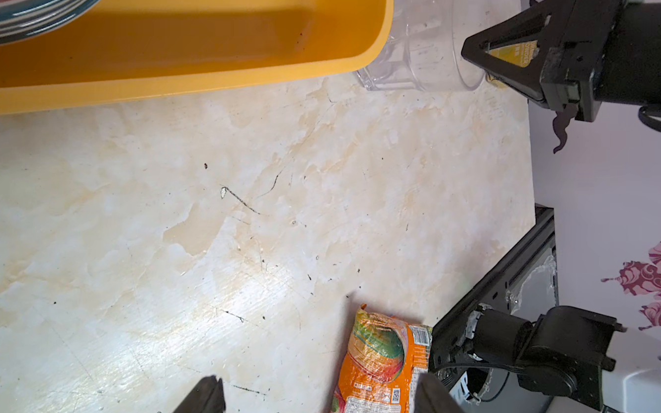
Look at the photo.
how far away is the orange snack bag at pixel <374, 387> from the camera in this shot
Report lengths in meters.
Roughly 0.300m from the viewpoint.
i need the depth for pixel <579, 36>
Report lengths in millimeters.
Roughly 207mm from the viewpoint.
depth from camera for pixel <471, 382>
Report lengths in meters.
I'd say 0.470m.
